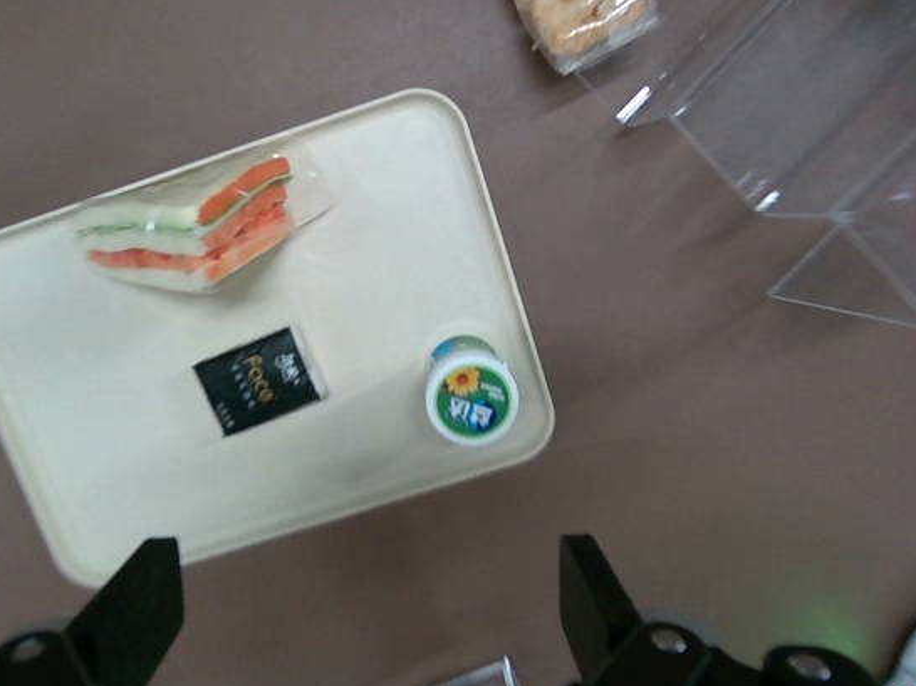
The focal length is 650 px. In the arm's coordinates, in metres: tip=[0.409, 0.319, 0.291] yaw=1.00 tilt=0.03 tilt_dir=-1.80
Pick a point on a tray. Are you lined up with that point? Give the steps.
Tray: at (79, 356)
Where the gripper would land: (417, 336)
Gap right in the image: about -0.240 m
Gap up in the image: about -0.009 m
Image right, in the arm's axes = (cos(yaw), sin(yaw)) = (cos(1.00), sin(1.00)) = (0.540, 0.841)
Image up, in the arm's axes = (-sin(yaw), cos(yaw)) = (-0.841, 0.540)
Move = gap right * image right + gap up * image up = -0.240 * (0.540, 0.841) + (-0.009) * (-0.841, 0.540) = (-0.122, -0.207) m
Goal = tip + move = (0.409, 0.319) + (-0.122, -0.207) = (0.287, 0.112) m
Distance to move = sqrt((-0.122)^2 + (-0.207)^2) = 0.240 m
Lined up (within 0.02 m)? 0.240 >= 0.02, so no
